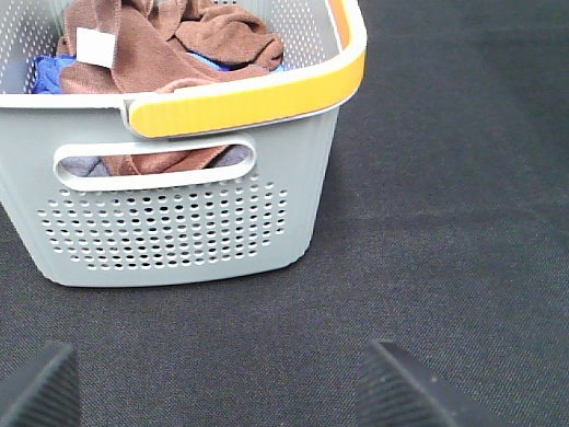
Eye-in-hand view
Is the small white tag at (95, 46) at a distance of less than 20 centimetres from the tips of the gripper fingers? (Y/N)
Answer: N
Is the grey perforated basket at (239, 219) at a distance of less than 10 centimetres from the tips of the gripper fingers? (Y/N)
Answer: N
